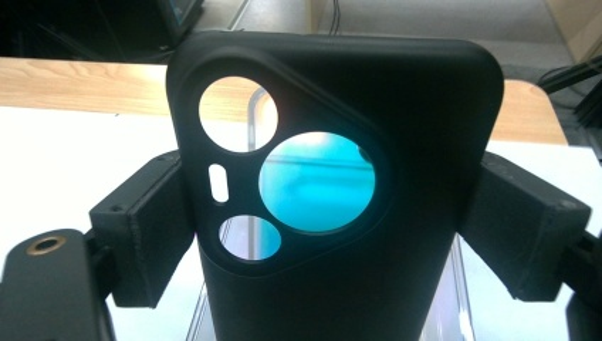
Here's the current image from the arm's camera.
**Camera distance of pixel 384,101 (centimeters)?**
The camera is 7.4cm from pixel 384,101.

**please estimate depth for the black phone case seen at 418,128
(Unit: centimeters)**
Maybe 7.6cm.

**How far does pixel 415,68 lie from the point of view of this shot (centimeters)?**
It's 7.1cm away.

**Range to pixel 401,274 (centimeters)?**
I'd say 9.4cm.

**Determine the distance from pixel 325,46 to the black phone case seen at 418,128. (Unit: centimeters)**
About 3.0cm.

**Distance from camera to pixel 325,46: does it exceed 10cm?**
nope

